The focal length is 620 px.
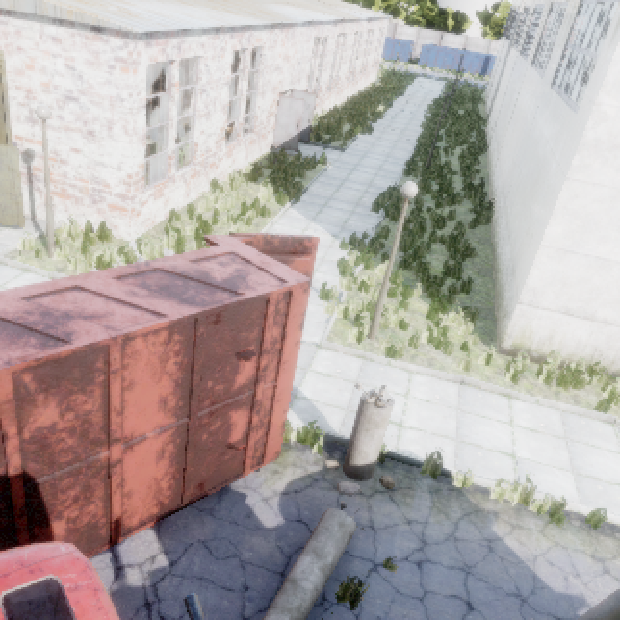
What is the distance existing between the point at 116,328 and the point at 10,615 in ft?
10.0

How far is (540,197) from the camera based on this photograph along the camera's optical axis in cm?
1478

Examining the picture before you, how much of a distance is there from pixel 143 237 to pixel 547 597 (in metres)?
11.9

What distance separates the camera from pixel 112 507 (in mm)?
7165

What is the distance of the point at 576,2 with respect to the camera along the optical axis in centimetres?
1804

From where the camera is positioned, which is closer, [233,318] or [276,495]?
[233,318]

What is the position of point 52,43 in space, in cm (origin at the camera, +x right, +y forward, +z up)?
(-613, 1496, 621)

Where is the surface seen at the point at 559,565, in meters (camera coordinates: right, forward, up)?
(3.52, 8.66, -3.66)

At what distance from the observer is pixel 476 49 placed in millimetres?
81261

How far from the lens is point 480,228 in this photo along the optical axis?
22794mm

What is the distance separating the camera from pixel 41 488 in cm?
627

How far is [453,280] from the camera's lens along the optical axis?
17871 millimetres

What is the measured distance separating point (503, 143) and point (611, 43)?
15847mm

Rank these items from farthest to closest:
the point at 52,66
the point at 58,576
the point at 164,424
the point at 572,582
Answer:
the point at 52,66 > the point at 572,582 > the point at 164,424 > the point at 58,576

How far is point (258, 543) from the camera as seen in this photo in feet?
26.3

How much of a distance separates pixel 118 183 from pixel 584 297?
11369 millimetres

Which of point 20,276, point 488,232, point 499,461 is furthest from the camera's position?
point 488,232

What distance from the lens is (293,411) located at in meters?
10.9

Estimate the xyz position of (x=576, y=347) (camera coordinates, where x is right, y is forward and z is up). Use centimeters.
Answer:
(574, 1379, -90)

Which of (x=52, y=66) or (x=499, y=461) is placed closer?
(x=499, y=461)

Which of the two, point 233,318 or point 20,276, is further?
point 20,276

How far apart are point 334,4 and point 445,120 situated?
1313 cm

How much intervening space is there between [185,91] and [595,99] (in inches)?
728
